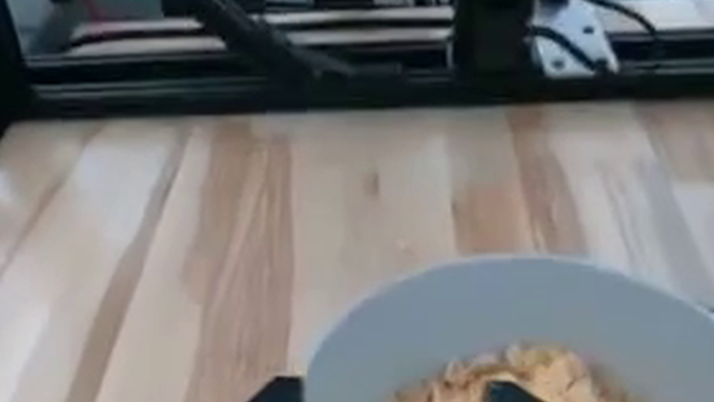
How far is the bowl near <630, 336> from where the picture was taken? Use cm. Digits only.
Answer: 34.5
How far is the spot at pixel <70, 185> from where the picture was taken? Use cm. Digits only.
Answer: 57.4
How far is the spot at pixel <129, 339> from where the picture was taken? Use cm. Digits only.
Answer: 43.5
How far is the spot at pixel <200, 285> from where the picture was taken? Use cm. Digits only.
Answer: 47.0
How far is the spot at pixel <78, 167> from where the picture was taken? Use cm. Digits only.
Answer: 59.4
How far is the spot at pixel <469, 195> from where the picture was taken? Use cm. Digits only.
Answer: 53.2
